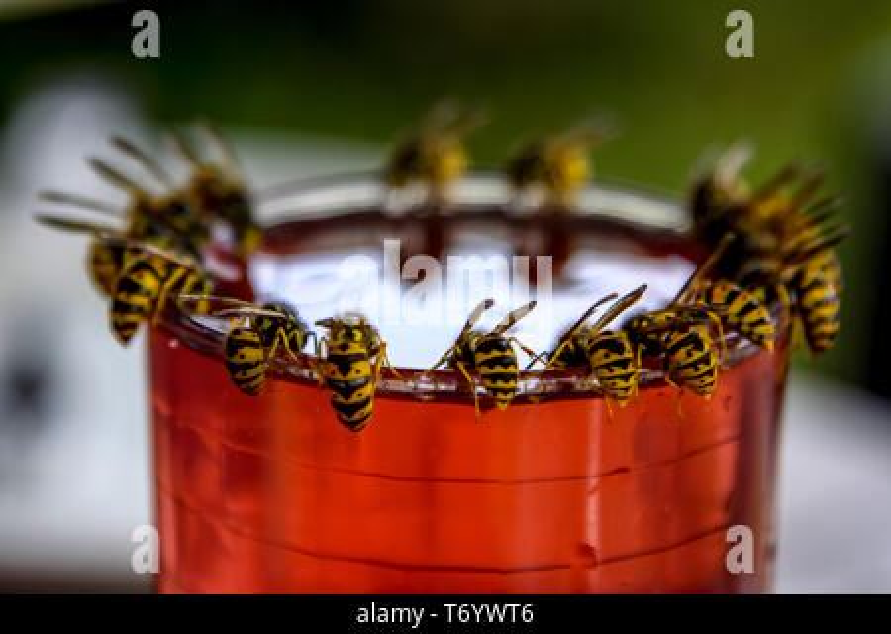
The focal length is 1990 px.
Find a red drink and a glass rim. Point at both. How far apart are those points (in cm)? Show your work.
Red drink: pixel (460, 484), depth ≈ 17.1 cm
Glass rim: pixel (468, 207), depth ≈ 23.8 cm
Offset in the image plane ≈ 2.8 cm
Depth offset = 23.8 - 17.1 = 6.7 cm
Distance = √(offset in the image plane² + depth offset²) = √(2.8² + 6.7²) = 7.3 cm
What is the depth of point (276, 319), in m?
0.17
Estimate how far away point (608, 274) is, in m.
0.21
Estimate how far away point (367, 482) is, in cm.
17.2
